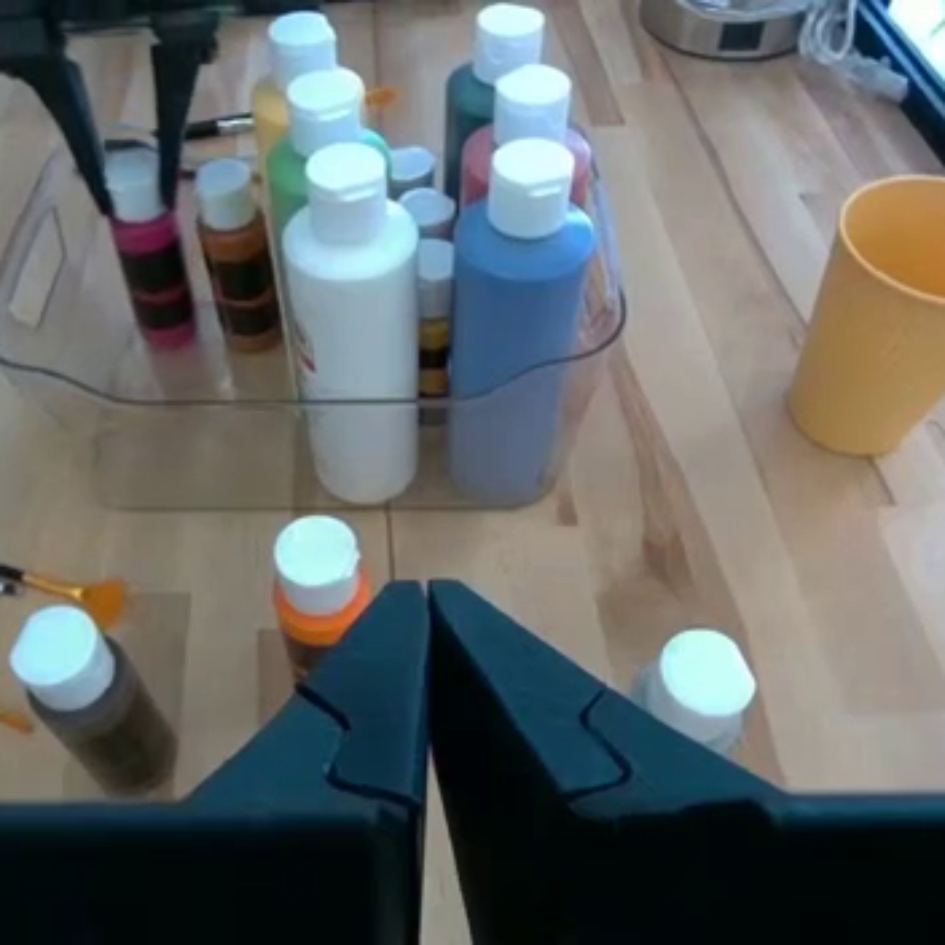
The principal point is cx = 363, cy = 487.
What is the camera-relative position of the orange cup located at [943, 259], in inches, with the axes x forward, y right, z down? (14.8, 10.1, -3.8)
